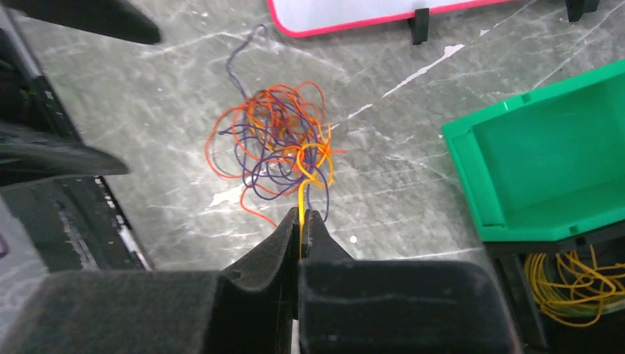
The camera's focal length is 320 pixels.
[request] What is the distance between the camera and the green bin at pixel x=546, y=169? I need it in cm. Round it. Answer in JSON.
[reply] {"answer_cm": 33}
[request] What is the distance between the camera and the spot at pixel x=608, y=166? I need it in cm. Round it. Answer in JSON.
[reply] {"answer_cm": 32}
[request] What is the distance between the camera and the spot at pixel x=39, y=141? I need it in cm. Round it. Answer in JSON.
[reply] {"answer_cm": 12}
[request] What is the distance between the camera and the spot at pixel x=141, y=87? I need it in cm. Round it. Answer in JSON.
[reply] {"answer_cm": 38}
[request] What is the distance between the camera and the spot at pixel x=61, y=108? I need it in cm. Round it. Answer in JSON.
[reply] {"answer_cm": 39}
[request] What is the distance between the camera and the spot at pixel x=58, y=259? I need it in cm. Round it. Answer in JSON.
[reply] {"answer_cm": 39}
